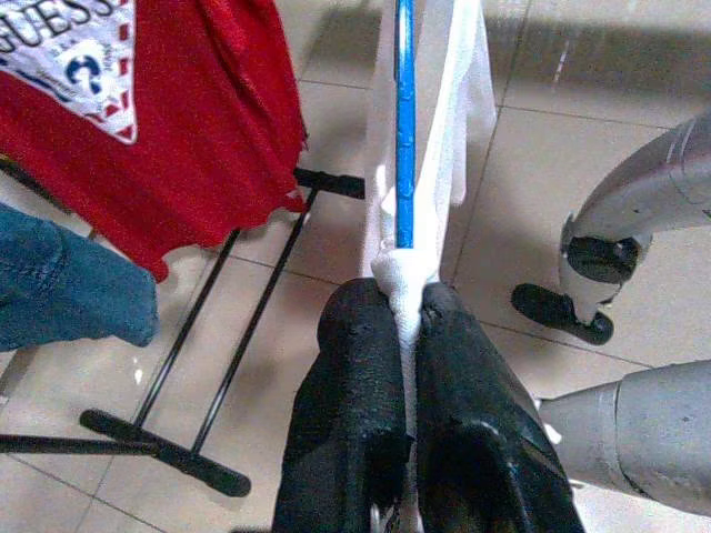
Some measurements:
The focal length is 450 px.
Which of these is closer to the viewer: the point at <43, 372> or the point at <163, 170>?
point at <163, 170>
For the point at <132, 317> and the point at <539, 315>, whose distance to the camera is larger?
point at <539, 315>
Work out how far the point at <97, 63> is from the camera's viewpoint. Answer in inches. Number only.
21.0
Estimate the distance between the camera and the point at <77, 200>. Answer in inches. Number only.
26.6
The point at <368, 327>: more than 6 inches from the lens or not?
no
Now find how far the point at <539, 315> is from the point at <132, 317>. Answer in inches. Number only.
28.3
